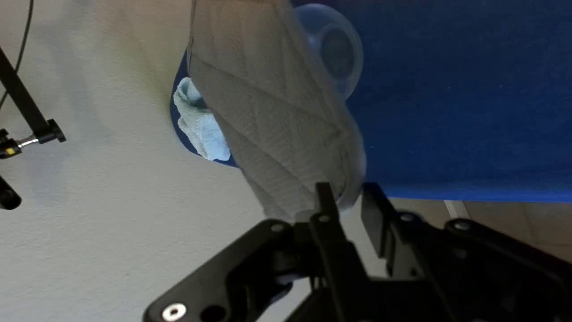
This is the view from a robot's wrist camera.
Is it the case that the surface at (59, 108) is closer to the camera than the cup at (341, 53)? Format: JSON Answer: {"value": false}
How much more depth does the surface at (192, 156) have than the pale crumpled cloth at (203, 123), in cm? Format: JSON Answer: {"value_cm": 27.5}
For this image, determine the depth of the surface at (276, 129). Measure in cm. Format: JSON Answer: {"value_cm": 21.5}
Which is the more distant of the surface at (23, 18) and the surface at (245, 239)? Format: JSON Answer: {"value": "surface at (23, 18)"}
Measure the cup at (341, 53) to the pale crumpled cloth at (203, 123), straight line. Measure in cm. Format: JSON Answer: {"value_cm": 30.5}
